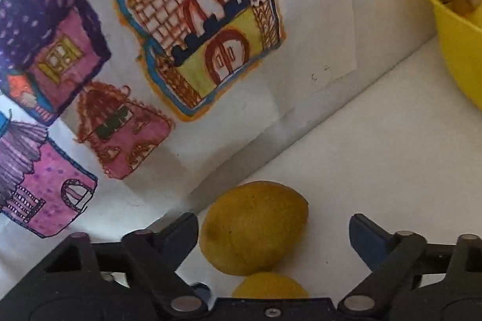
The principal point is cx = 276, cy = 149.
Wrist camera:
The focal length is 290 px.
**I need the 3D location of the lemon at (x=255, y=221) in the camera's coordinate frame (x right, y down, z forward). What is it in centimeters?**
(-1.0, 3.8, 14.9)

